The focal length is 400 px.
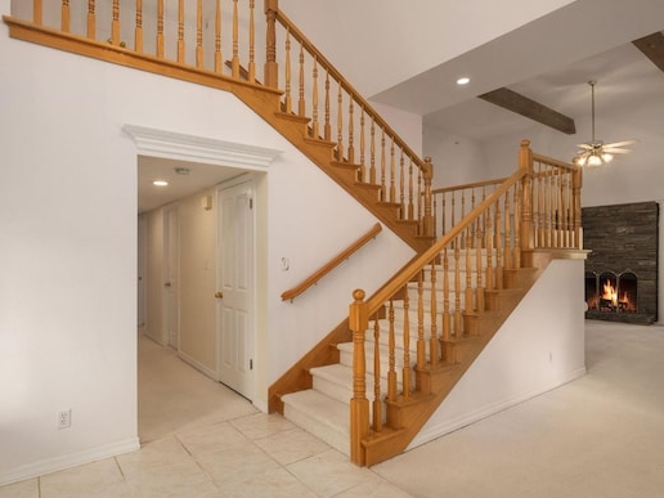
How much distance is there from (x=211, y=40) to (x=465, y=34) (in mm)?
3100

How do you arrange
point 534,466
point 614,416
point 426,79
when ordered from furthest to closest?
point 426,79 > point 614,416 > point 534,466

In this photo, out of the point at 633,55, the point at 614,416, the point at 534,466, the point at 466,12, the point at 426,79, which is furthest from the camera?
the point at 633,55

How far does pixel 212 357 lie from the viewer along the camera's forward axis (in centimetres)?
445

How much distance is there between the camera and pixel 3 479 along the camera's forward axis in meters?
2.32

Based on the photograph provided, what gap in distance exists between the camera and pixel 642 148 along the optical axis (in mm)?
8365

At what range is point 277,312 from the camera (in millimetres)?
3510

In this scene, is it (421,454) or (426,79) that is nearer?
(421,454)

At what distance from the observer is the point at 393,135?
15.2 ft

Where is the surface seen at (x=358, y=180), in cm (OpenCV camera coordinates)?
(27, -70, 420)

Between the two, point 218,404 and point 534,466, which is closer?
point 534,466

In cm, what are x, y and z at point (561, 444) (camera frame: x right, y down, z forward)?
(168, 144, 301)

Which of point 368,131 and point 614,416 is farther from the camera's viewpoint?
point 368,131

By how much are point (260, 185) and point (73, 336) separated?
1.85 metres

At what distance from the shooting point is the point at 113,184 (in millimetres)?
2746

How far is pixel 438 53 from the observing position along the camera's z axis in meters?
4.54

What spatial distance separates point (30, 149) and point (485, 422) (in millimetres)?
3874

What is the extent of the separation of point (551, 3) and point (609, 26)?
0.71 meters

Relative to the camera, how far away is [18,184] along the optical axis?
2.42 m

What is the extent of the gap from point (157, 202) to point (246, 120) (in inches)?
115

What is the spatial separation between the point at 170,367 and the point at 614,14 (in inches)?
228

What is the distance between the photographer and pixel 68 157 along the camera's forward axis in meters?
2.58

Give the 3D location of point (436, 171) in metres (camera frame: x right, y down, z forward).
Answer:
(2.37, -1.75, 9.32)
